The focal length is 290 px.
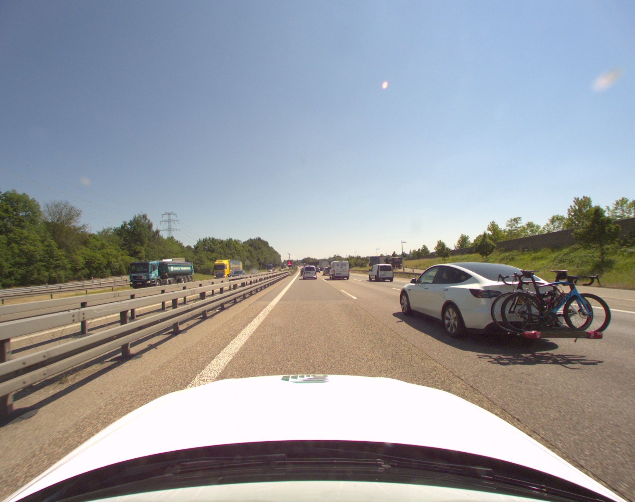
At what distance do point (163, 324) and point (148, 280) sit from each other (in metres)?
28.5

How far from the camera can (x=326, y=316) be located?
29.5ft

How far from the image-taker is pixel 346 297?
14444 millimetres

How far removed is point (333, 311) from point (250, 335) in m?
4.12

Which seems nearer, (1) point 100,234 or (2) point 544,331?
(2) point 544,331

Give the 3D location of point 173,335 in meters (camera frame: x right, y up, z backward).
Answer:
(-3.37, -1.96, -6.41)

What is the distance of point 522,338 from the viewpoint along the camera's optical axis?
4725mm

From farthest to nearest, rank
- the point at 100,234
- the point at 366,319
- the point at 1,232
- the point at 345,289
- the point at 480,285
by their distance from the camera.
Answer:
the point at 100,234 > the point at 1,232 > the point at 345,289 > the point at 366,319 > the point at 480,285

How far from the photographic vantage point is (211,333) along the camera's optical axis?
21.8 feet

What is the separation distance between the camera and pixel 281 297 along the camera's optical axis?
589 inches

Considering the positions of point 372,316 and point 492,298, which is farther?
point 372,316

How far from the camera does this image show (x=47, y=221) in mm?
45751

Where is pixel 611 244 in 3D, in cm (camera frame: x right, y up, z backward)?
(2800, 58, -2916)

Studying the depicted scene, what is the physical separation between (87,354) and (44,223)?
61.0 metres

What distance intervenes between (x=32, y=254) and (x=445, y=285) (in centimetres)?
5358

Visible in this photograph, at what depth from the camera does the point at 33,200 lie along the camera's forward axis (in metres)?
41.7

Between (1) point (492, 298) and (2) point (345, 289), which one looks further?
(2) point (345, 289)

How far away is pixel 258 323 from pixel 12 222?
171 ft

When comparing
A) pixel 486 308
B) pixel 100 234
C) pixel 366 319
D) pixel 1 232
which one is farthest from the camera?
pixel 100 234

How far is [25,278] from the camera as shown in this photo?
125ft

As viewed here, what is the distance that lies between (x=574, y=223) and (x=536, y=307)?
4208cm

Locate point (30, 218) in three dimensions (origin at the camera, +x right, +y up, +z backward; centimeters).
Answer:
(-4327, 480, -4084)

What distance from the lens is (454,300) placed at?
623cm
